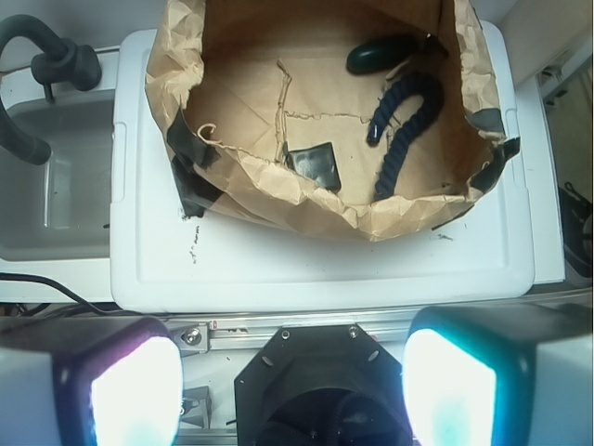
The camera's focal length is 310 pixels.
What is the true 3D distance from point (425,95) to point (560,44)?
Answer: 4.7 in
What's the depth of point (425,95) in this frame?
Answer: 11.4 in
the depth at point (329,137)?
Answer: 11.9 in
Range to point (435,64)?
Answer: 11.3 in
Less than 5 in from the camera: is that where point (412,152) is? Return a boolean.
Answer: false
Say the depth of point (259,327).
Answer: 11.4 in
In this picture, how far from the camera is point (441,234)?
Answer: 11.3 in
